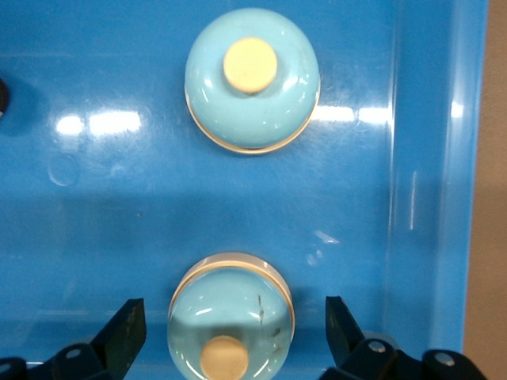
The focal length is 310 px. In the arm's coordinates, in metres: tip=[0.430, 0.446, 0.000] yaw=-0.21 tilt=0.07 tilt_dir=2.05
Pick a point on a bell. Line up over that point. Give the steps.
Bell: at (230, 305)
Spot straight below the gripper: (235, 302)
Offset right in the picture ≈ 0.002 m
Offset up in the picture ≈ 0.014 m
Picture right, in the arm's axes = (cos(yaw), sin(yaw)) = (cos(-0.21), sin(-0.21)) = (0.978, -0.208)
Picture up, in the arm's axes = (-sin(yaw), cos(yaw)) = (0.208, 0.978)
Move = offset right × picture right + offset up × picture up = 0.002 × (0.978, -0.208) + 0.014 × (0.208, 0.978) = (0.005, 0.013) m
Goal = tip + move = (0.430, 0.446) + (0.005, 0.013) = (0.435, 0.459) m
Distance to move = √(0.005² + 0.013²) = 0.014 m
Lined up before moving (within 0.02 m)? 0.014 < 0.02, so yes
